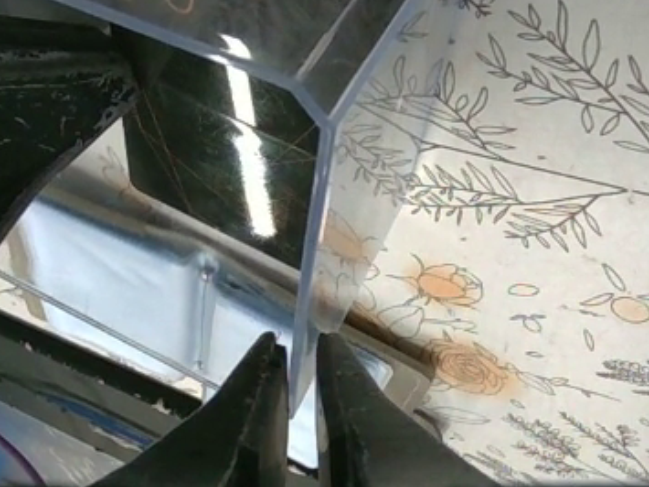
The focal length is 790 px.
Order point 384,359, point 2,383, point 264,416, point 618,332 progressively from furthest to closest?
point 2,383 > point 384,359 > point 618,332 > point 264,416

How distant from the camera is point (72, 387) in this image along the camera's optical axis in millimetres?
449

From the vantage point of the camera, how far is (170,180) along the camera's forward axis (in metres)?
0.183

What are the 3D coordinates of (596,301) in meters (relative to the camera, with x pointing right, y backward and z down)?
(0.065, -0.190, 0.014)

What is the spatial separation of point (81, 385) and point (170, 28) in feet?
1.135

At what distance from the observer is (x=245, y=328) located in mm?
266

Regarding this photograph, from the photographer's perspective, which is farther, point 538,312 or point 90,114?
point 538,312

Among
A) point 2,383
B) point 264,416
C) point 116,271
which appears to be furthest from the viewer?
point 2,383

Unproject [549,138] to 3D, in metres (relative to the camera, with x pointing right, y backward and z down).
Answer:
(0.045, -0.159, -0.021)

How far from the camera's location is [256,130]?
0.160 m

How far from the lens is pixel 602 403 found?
220mm

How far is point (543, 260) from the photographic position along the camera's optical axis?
187mm

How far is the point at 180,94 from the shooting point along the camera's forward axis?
15.8cm

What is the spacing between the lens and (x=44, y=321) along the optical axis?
37.9 cm

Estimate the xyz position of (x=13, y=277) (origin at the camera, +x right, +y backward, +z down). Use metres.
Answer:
(-0.123, -0.308, 0.013)

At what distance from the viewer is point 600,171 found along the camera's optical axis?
160 millimetres

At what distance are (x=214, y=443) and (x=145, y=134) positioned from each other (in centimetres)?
9.9

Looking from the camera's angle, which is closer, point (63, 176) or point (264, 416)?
point (264, 416)

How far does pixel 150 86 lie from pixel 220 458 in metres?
0.095

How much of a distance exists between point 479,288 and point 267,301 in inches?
2.90

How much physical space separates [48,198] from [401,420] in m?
0.188

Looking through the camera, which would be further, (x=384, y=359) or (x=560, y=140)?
(x=384, y=359)

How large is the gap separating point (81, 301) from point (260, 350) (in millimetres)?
189
